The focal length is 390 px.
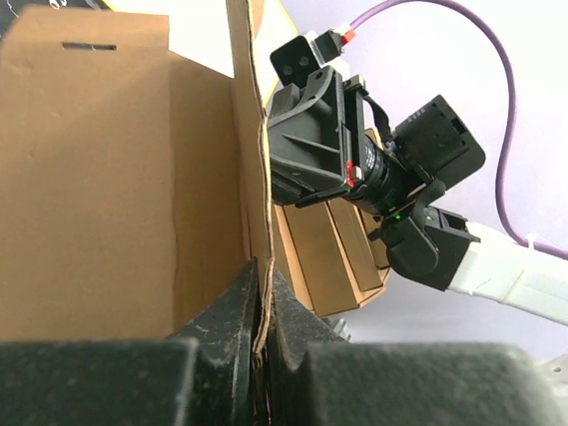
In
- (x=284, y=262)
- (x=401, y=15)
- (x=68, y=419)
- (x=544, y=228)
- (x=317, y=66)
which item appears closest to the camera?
(x=68, y=419)

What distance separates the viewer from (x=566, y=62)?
0.599 metres

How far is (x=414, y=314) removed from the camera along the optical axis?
72.9 cm

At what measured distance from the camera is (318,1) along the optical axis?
28.54 inches

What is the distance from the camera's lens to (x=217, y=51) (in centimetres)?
54.1

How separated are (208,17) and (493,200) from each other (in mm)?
521

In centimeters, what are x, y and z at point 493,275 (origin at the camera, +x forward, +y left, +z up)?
(35.9, -19.0, -5.7)

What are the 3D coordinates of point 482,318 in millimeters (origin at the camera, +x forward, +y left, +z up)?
(688, -346, -185)

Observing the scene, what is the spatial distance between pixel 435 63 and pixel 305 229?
376 millimetres

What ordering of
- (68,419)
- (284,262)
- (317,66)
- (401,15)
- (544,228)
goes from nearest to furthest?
(68,419)
(317,66)
(284,262)
(544,228)
(401,15)

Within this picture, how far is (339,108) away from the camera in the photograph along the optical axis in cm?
28.4

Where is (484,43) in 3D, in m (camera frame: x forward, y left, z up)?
(0.639, -0.318, 0.269)

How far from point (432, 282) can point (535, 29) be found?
0.485m

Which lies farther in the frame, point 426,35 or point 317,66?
point 426,35

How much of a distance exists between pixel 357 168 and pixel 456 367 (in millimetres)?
255

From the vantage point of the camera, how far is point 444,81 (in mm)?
665

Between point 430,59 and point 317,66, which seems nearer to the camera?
point 317,66

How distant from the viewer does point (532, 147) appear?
2.053ft

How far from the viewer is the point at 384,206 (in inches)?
14.33

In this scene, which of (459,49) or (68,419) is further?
(459,49)

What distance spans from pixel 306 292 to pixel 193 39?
36.5 cm

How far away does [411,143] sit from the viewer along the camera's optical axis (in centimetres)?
34.9

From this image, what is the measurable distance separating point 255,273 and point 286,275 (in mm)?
385
